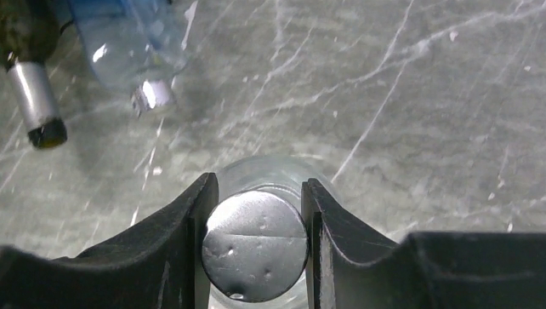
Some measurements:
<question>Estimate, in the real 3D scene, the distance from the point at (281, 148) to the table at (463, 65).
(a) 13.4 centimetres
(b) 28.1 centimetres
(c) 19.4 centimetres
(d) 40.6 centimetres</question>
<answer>c</answer>
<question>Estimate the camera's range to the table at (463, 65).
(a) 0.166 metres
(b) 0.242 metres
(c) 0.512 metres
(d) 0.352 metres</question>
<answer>d</answer>
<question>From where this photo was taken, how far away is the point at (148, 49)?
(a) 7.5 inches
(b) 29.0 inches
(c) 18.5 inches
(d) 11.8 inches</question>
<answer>d</answer>
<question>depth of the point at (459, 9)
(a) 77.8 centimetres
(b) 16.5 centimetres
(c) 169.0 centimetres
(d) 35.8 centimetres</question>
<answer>d</answer>
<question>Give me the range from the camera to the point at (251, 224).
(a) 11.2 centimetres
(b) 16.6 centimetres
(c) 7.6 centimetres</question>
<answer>a</answer>
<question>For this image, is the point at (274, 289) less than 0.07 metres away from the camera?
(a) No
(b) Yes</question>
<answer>a</answer>
